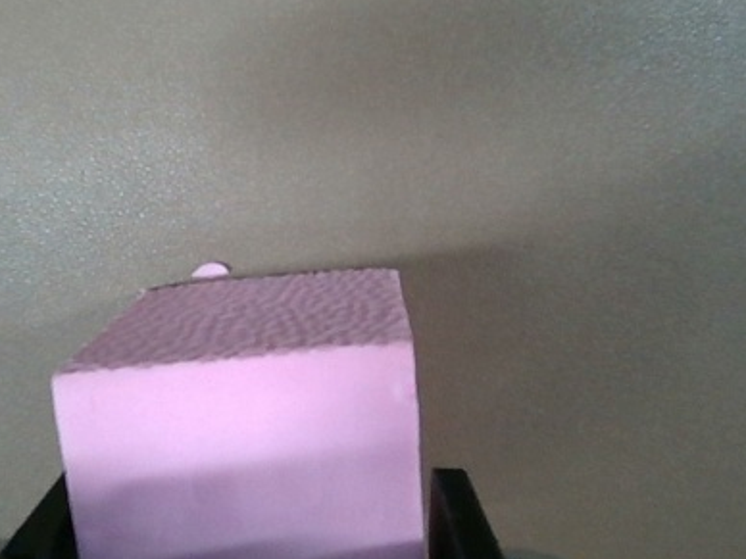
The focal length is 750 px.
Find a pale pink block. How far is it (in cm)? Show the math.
Location: (237, 421)
Endpoints: (71, 501), (418, 477)
Size in the image = sqrt((418 - 71)**2 + (501 - 477)**2) = 348 px
Real size ~ 5.8 cm
Distance = focal length * real size / size in the image = 750 * 5.8 / 348 = 12.5 cm
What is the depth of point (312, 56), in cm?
17.2
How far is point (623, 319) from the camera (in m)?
0.177
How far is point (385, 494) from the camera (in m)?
0.122
